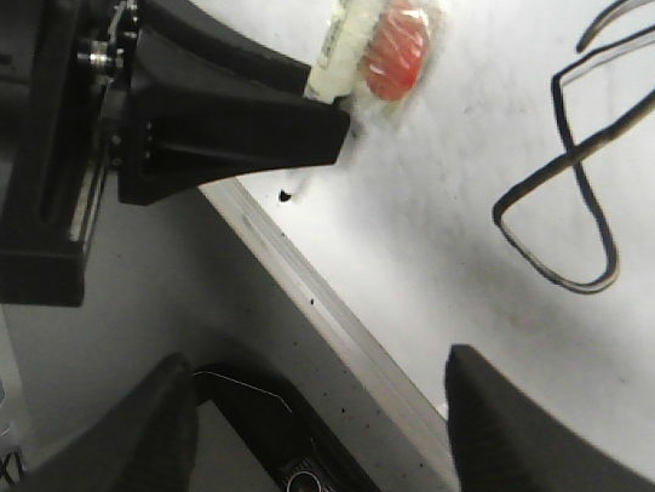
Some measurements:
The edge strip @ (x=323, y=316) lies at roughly 26 cm from the camera.
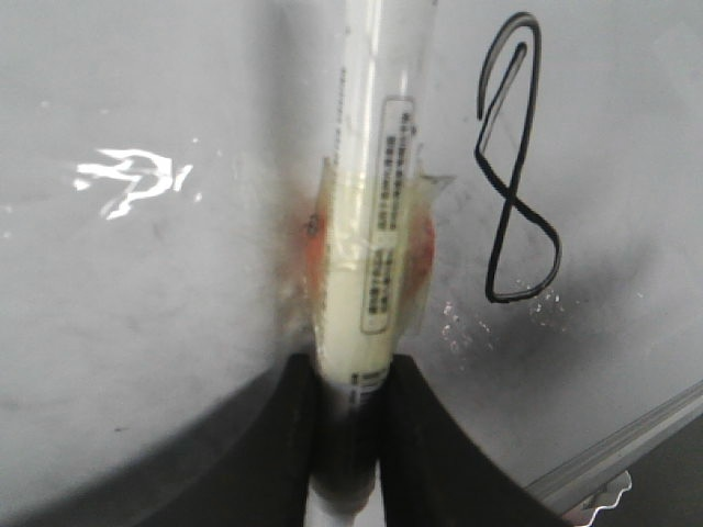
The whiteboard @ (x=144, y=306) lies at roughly 10 cm from the camera.
